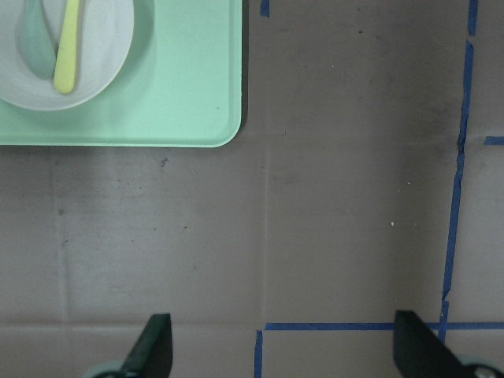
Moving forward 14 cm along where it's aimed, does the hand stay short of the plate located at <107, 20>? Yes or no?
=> Yes.
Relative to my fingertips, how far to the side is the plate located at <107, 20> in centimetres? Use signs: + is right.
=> -17.6
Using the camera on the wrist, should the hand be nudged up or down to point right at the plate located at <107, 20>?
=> up
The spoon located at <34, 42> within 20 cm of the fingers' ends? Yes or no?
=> No.
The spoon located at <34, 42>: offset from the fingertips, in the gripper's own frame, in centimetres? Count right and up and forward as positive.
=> [-25.8, 19.3, 26.9]
